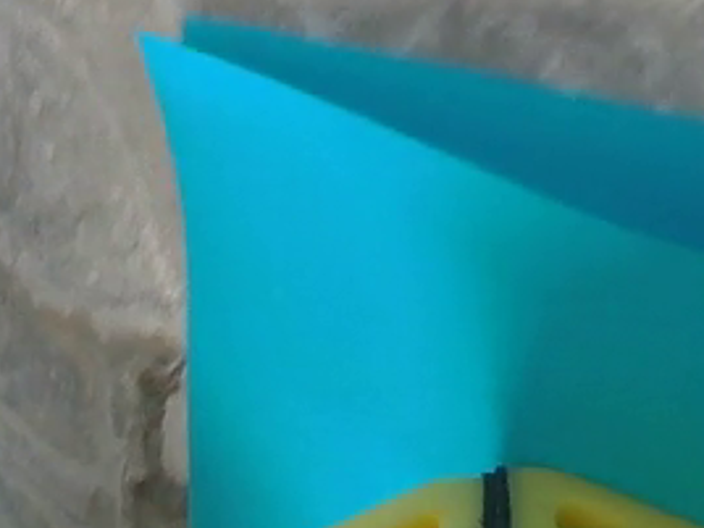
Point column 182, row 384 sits 14 cm from the camera.
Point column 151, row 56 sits 12 cm from the camera.
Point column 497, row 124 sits 9 cm from the camera.
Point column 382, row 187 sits 10 cm from the camera.
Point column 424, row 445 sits 10 cm from the camera.
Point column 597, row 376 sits 9 cm from the camera.
